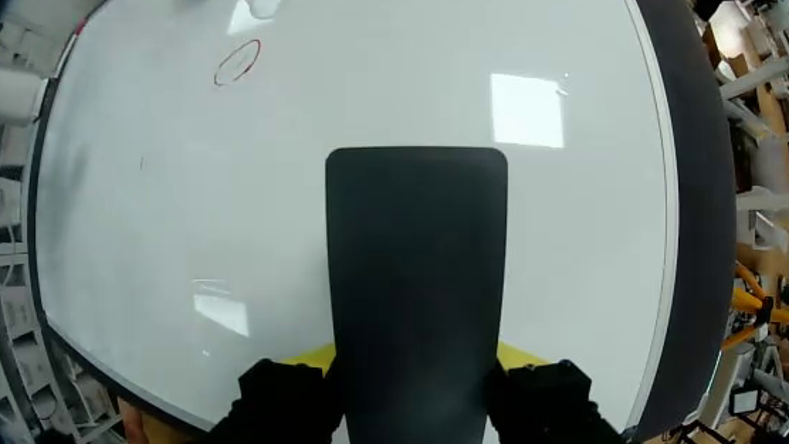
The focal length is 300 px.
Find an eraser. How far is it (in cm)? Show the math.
Location: (416, 304)
Endpoints: (332, 306), (501, 306)
Size in the image = 501 − 332 = 169 px
Actual size ≈ 4.7 cm
Distance = focal length × actual size / size in the image = 300 × 4.7 / 169 = 8.3 cm
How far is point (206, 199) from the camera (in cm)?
17.8
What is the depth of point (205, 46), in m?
0.176
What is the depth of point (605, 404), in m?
0.174
